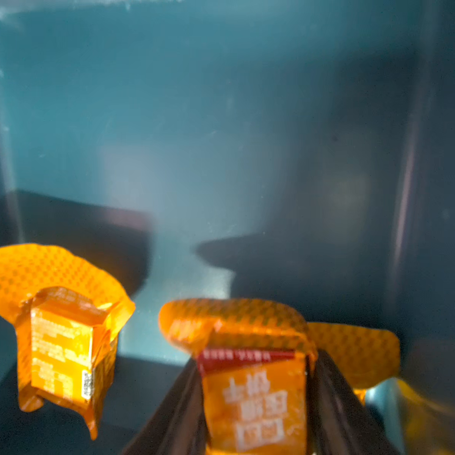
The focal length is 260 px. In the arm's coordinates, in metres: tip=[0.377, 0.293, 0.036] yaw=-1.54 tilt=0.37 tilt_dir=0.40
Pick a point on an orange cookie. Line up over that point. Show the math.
Orange cookie: at (252, 402)
Going straight down, the gripper lands at: (258, 369)
Offset right in the picture ≈ 0.001 m
Offset up in the picture ≈ 0.003 m
Picture right, in the arm's axes = (cos(yaw), sin(yaw)) = (cos(-1.54), sin(-1.54)) = (0.031, -1.000)
Picture up, in the arm's axes = (-sin(yaw), cos(yaw)) = (1.000, 0.031)
Move = offset right × picture right + offset up × picture up = 0.001 × (0.031, -1.000) + 0.003 × (1.000, 0.031) = (0.003, -0.001) m
Target = tip + move = (0.377, 0.293) + (0.003, -0.001) = (0.380, 0.292) m
Length of the move = √(0.003² + (-0.001)²) = 0.003 m
Lined up to begin with (within 0.02 m)? 0.003 < 0.02, so yes
